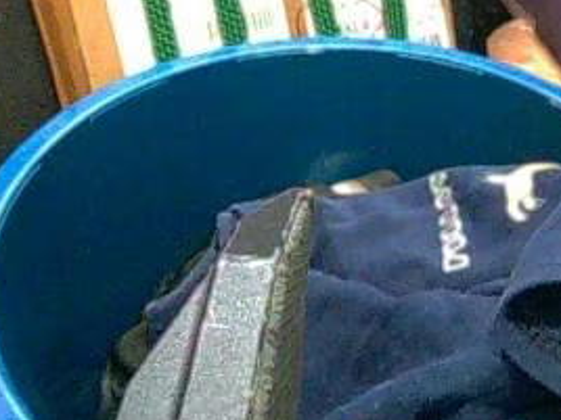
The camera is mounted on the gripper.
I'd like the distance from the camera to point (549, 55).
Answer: Around 53.5 centimetres.
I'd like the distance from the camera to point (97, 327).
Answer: Around 42.7 centimetres.
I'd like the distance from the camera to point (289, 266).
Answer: Around 9.1 centimetres.
